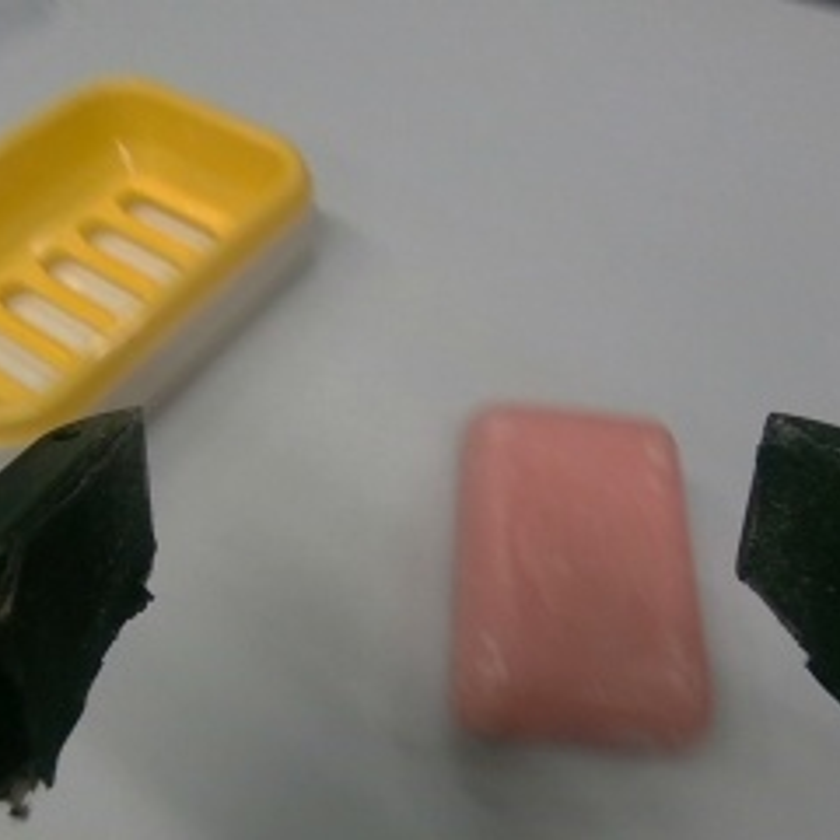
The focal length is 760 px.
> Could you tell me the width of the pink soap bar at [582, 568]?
0.05 m
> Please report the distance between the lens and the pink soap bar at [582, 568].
0.16 m
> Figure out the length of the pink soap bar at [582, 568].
0.08 m
